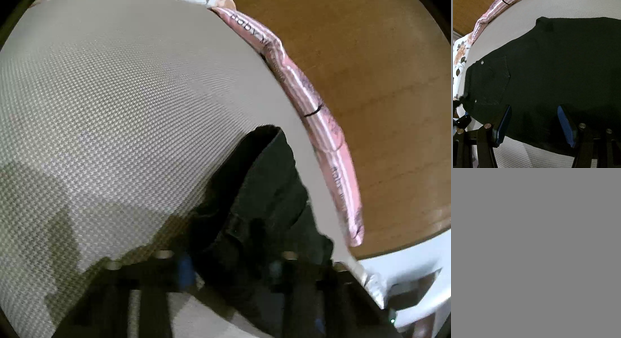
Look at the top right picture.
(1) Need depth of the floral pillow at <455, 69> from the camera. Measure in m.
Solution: About 0.522 m.
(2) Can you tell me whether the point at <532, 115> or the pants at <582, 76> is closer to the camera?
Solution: The pants at <582, 76>.
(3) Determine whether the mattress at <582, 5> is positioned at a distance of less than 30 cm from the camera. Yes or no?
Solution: Yes.
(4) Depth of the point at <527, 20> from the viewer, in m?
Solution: About 0.250 m.
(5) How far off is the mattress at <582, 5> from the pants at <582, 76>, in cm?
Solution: About 18.5 cm.
